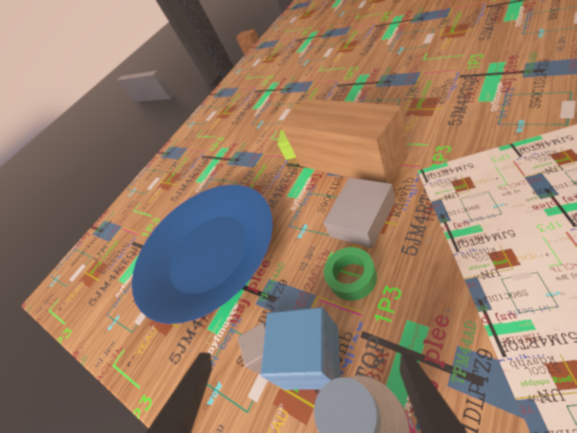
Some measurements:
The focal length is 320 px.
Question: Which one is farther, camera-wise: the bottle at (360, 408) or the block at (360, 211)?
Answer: The block

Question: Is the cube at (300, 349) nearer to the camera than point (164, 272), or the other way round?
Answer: The cube at (300, 349)

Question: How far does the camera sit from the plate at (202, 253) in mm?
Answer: 428 millimeters

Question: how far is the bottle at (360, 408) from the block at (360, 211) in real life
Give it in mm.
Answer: 217 millimeters

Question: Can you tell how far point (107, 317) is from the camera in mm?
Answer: 429 millimeters

